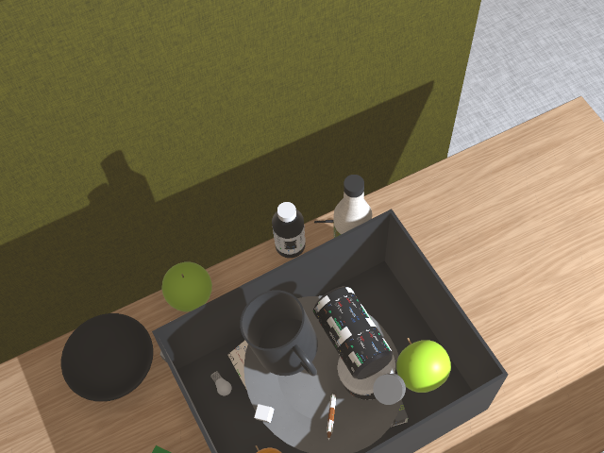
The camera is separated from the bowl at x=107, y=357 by 4 feet.
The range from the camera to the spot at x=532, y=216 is 5 feet.
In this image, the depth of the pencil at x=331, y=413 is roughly 4 feet.
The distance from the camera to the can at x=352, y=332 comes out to 4 feet.
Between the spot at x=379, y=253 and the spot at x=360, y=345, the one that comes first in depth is the spot at x=360, y=345.
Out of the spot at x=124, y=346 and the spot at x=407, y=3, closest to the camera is the spot at x=124, y=346.
